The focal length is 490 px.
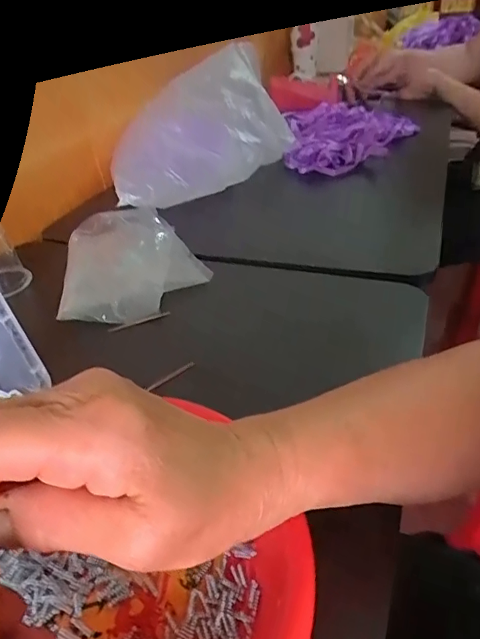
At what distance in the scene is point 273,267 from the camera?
519 millimetres

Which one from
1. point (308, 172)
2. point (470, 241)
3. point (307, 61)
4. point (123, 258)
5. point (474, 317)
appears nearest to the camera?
point (123, 258)

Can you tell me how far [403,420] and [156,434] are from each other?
0.144 metres

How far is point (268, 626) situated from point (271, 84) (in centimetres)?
100.3

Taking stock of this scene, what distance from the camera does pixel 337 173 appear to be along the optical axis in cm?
72.7

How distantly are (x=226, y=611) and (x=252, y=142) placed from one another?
0.593m

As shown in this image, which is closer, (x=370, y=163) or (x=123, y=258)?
(x=123, y=258)

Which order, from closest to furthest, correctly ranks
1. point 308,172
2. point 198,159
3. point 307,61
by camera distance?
point 198,159 < point 308,172 < point 307,61

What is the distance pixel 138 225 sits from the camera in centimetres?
58.9

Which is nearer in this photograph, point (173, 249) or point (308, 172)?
point (173, 249)

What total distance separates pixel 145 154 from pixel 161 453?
54.6 cm

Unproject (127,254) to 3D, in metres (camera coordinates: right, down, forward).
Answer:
(-0.124, -0.072, 0.539)

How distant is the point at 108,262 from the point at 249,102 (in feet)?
1.165

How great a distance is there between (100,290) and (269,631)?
1.126 feet

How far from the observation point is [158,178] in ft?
2.075

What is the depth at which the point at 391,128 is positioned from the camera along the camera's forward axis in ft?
2.675

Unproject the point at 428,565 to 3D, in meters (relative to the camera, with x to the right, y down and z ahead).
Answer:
(0.182, 0.237, 0.470)

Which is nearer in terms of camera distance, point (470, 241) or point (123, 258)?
point (123, 258)

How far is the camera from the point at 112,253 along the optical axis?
0.540 m

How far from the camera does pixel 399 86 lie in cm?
107.5

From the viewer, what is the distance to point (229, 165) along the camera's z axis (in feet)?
2.230

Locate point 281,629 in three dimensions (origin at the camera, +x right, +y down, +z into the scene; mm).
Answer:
(18, 139, 218)

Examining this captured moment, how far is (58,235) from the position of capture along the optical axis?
0.612 m
